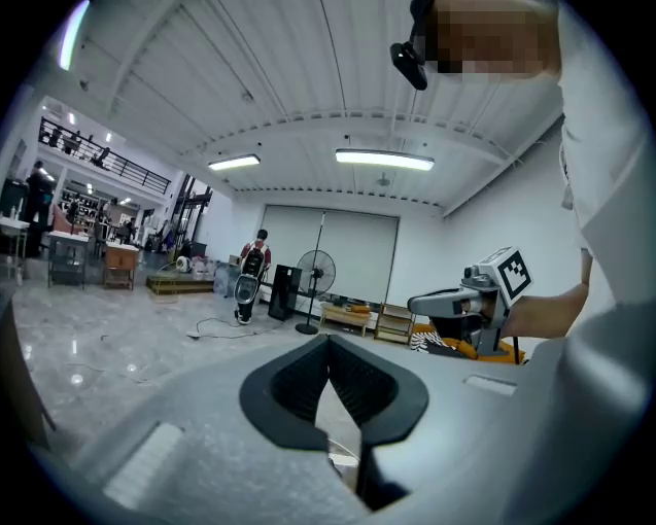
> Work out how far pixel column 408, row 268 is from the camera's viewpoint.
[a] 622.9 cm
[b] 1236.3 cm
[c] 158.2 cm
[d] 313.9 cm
[d] 313.9 cm
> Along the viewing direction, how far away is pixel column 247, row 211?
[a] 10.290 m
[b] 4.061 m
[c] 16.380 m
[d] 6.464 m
[b] 4.061 m
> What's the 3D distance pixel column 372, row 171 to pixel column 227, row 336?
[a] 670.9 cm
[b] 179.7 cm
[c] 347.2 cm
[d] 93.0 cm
[c] 347.2 cm
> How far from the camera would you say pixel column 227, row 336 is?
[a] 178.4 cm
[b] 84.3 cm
[a] 178.4 cm
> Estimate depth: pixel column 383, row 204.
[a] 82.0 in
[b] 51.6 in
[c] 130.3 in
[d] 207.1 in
[c] 130.3 in
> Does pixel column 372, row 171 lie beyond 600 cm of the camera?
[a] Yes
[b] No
[b] No
